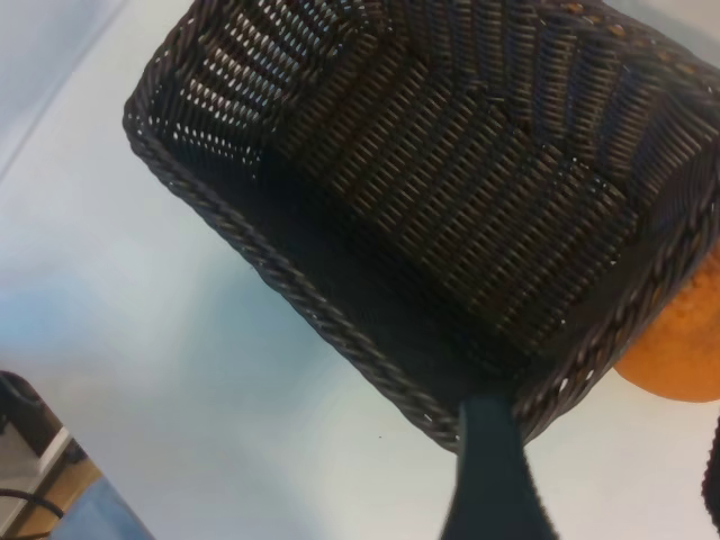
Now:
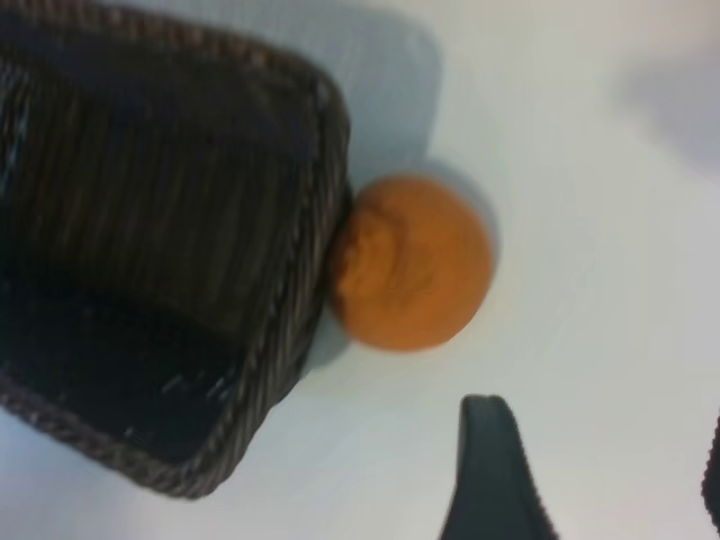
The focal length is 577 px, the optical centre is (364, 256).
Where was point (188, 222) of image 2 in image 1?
[458, 191]
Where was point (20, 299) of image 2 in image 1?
[290, 206]
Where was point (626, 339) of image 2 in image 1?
out of view
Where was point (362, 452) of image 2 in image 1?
[567, 468]
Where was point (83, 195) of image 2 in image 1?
[364, 132]
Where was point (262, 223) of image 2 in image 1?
[535, 218]
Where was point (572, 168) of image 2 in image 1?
out of view
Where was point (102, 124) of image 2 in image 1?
[408, 75]
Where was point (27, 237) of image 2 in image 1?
[298, 152]
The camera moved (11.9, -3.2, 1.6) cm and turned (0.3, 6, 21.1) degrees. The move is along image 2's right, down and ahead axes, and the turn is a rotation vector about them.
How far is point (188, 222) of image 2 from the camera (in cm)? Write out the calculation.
In image 1: (458, 191)
Lens distortion: small
Without the rotation = (458, 191) rotated by (-0.3, -6, -21.1) degrees = (369, 176)
Disparity in x = 369 − 188 = 181 px
Pixels from centre = 369 − 364 = 5 px
Depth = (focal length × move right − pixels from centre × move ahead) ÷ disparity = (577 × 11.9 − 5 × 1.6) ÷ 181 = (6866.3 − 8) ÷ 181 = 6858.3 ÷ 181 = 37.9 cm
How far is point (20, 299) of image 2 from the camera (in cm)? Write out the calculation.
In image 1: (290, 206)
Lens distortion: small
Without the rotation = (290, 206) rotated by (-0.3, -6, -21.1) degrees = (216, 250)
Disparity in x = 216 − 20 = 196 px
Pixels from centre = 216 − 364 = -148 px
Depth = (focal length × move right − pixels from centre × move ahead) ÷ disparity = (577 × 11.9 − (-148) × 1.6) ÷ 196 = (6866.3 − (-236.8)) ÷ 196 = 7103.1 ÷ 196 = 36.2 cm
